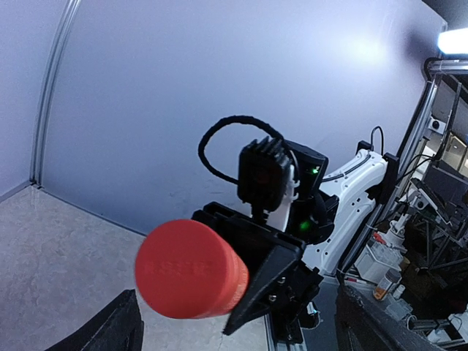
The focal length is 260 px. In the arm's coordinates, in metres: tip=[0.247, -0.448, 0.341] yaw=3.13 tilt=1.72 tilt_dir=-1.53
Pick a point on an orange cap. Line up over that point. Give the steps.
Orange cap: pixel (191, 276)
Spot straight below the gripper: below the image
Offset right in the image ~ -0.020 m
Offset up in the image ~ 0.021 m
Image right, in the arm's axes = (cos(yaw), sin(yaw)) = (cos(3.13), sin(3.13)) = (-1.000, 0.012)
Image up, in the arm's axes = (-sin(yaw), cos(yaw)) = (-0.012, -1.000)
Move = offset right * image right + offset up * image up = -0.020 * (-1.000, 0.012) + 0.021 * (-0.012, -1.000) = (0.020, -0.021) m
Goal = tip + move = (0.247, -0.448) + (0.020, -0.021) = (0.267, -0.469) m
Length of the move = sqrt(0.020**2 + (-0.021)**2) = 0.029 m
Lined up to begin with (within 0.02 m)? 0.029 >= 0.02, so no
